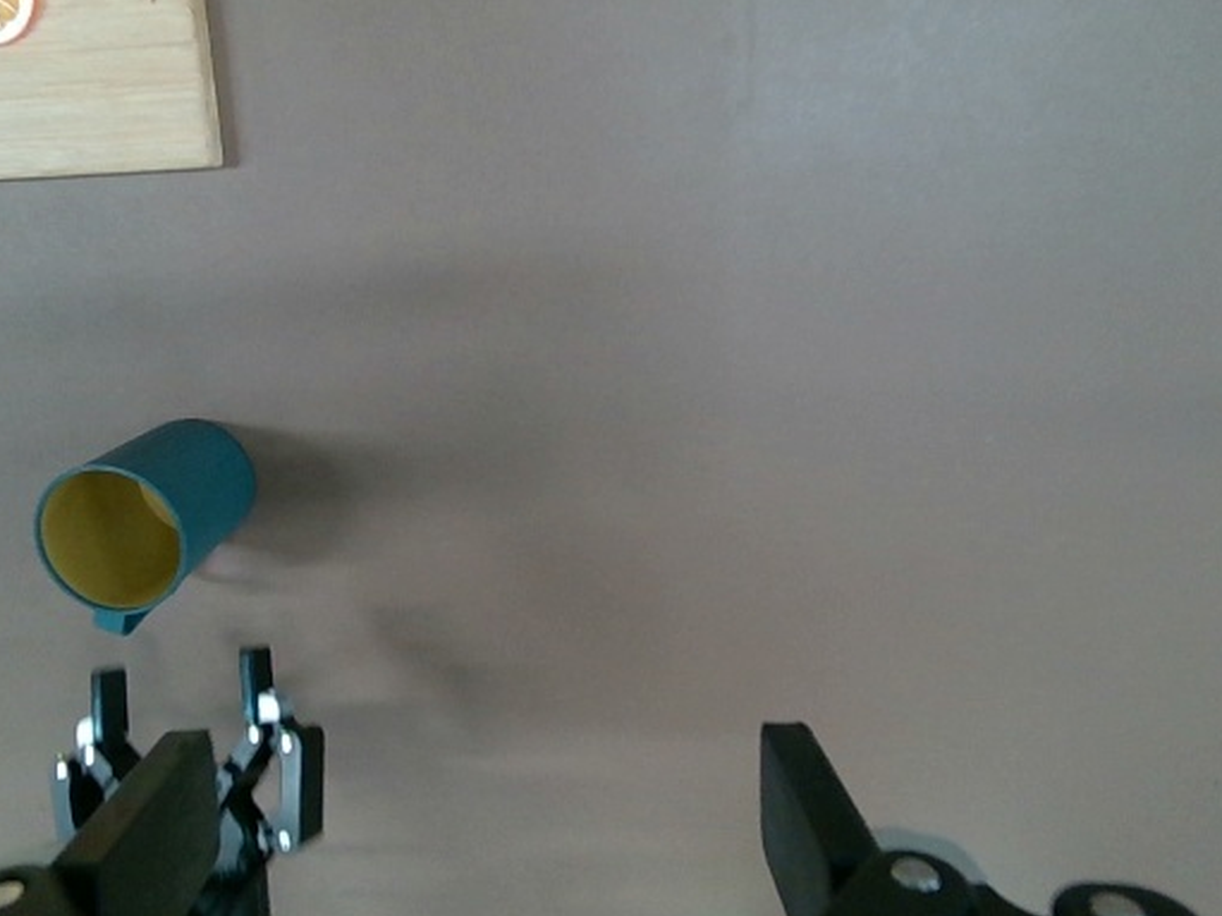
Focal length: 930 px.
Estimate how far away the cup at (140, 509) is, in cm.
48.8
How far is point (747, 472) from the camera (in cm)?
52.2
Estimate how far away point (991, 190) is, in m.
0.472
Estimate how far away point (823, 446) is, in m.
0.514
